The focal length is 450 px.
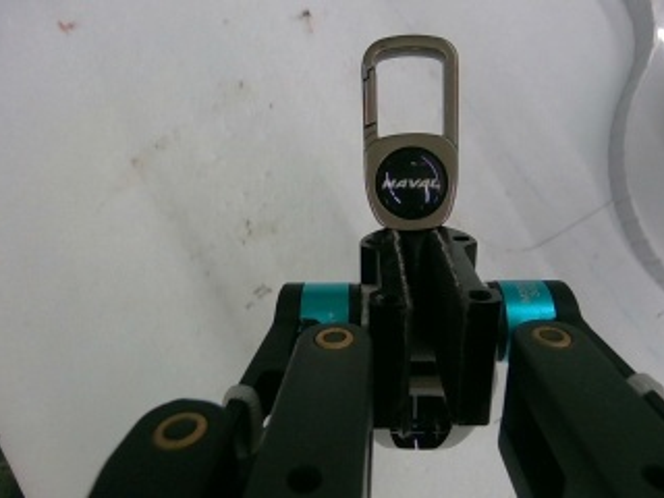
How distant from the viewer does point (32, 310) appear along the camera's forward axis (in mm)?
250

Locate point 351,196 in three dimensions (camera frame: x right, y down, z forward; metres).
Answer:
(0.010, -0.026, 0.225)

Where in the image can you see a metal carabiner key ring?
(409, 133)

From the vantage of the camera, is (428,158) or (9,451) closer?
(428,158)

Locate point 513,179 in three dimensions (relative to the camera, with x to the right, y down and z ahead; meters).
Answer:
(0.088, -0.034, 0.212)

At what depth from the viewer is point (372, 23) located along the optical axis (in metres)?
0.230

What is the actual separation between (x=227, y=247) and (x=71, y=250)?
86 millimetres

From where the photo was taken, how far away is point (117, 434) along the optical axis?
0.775ft

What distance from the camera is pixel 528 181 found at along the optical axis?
21.1cm

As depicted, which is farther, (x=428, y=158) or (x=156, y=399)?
(x=156, y=399)

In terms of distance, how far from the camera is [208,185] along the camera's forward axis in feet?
0.784

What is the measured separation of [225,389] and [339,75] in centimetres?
16.8

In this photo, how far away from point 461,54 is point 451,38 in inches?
0.40

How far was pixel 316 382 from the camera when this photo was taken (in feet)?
0.200

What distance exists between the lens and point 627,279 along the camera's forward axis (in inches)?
7.86

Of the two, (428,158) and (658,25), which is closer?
(428,158)

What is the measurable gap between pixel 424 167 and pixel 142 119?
0.203 meters

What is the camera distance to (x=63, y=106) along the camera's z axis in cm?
25.7
